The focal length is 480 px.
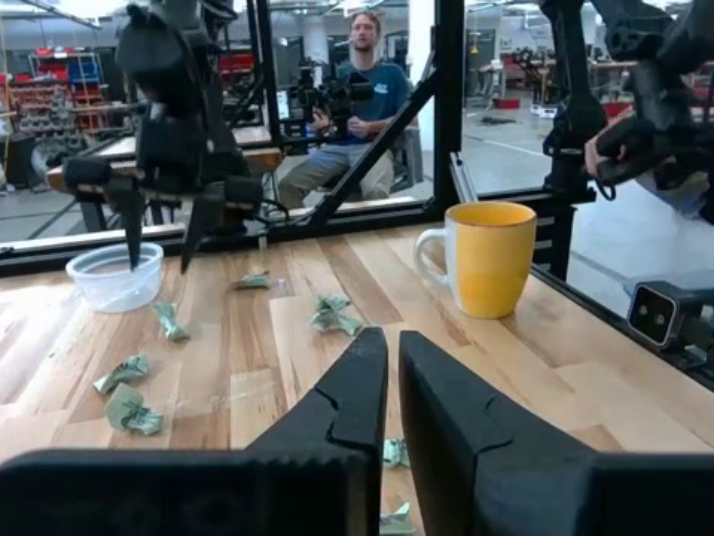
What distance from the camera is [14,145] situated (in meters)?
3.877

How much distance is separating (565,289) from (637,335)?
110 millimetres

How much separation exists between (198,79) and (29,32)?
4.263 meters

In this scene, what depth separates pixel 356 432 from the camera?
6.1cm

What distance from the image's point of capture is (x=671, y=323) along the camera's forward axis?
0.397 metres

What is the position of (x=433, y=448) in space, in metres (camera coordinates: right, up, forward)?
(0.012, -0.028, 0.073)

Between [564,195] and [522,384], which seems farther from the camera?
[564,195]

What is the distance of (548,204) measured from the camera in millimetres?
812

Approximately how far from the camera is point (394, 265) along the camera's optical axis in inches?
24.92

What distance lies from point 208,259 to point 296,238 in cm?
13.8

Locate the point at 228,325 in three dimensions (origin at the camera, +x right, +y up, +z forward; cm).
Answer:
(-13.7, -6.1, 51.1)

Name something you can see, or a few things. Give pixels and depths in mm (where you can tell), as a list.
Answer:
- clear round cup [116,279]
- table [231,358]: 450 mm

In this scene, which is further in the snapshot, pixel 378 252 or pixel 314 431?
pixel 378 252

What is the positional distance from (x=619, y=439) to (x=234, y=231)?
1.900 feet

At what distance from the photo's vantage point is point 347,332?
0.482 m

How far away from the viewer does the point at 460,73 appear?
710 mm

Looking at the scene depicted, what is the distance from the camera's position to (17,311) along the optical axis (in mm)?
566

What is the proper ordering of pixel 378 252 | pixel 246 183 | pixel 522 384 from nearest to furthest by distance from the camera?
pixel 522 384
pixel 246 183
pixel 378 252
